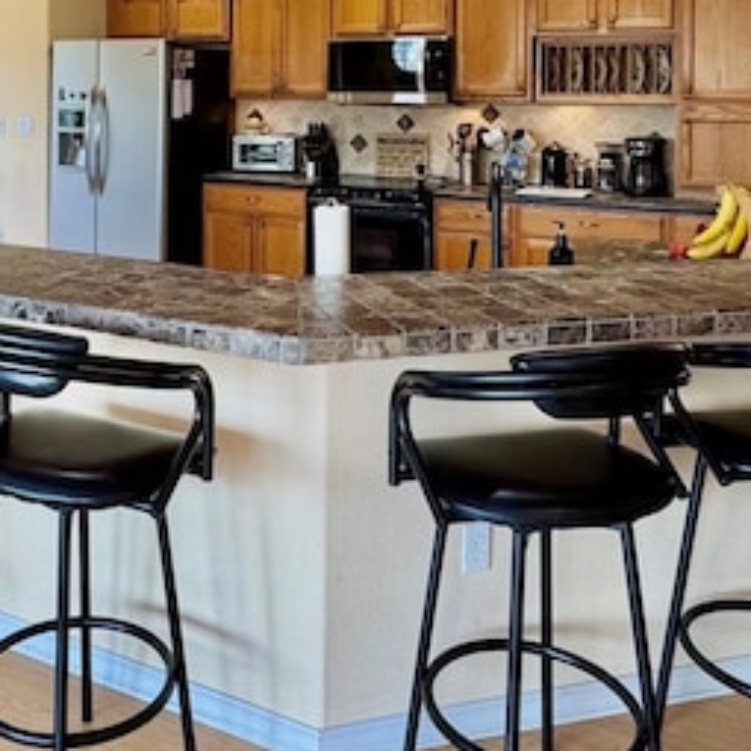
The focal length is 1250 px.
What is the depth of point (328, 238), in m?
2.88
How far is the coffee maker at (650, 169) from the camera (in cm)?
675.8
